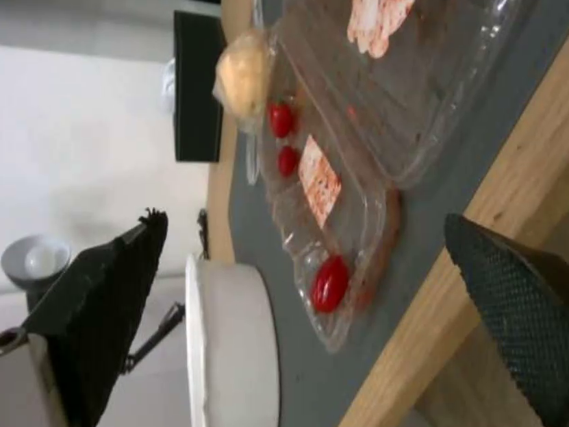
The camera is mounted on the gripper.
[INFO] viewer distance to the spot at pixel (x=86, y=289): 8.1 cm
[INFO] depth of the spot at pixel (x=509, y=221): 14.4 cm
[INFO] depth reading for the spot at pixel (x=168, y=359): 125.0 cm
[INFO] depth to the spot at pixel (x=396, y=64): 19.8 cm
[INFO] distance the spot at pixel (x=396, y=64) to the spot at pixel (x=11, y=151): 85.5 cm
